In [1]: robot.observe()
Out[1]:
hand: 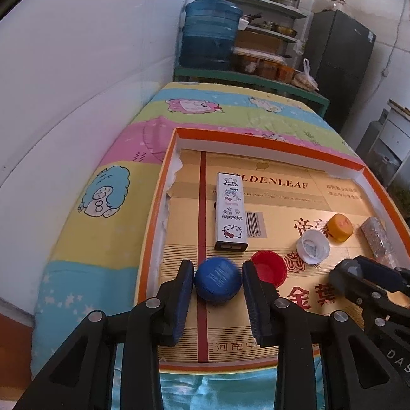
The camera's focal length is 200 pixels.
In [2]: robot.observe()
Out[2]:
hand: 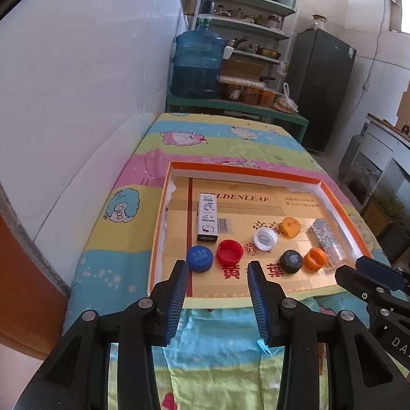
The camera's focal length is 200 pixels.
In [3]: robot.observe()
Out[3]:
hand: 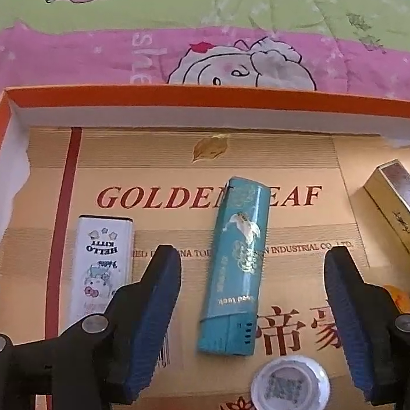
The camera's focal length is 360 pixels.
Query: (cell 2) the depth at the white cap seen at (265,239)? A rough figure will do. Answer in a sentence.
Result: That's 25 centimetres.
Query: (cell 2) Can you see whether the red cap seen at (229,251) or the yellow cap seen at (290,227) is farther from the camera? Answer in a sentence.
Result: The yellow cap, it's more distant.
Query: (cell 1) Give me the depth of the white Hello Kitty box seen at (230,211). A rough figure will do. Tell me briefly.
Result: Estimated at 16 centimetres.
